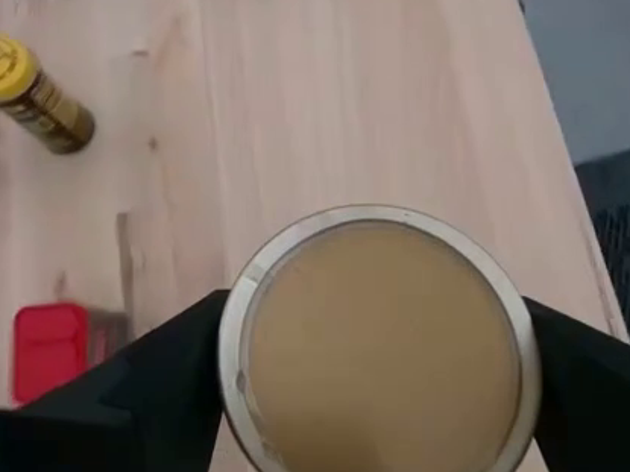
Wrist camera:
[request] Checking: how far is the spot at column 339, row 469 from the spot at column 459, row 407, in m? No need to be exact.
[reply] 0.02
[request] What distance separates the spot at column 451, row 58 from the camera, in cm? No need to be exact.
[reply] 29
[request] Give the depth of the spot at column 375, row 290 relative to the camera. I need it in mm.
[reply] 92
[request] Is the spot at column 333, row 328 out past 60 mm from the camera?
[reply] Yes
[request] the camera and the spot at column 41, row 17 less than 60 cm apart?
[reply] Yes
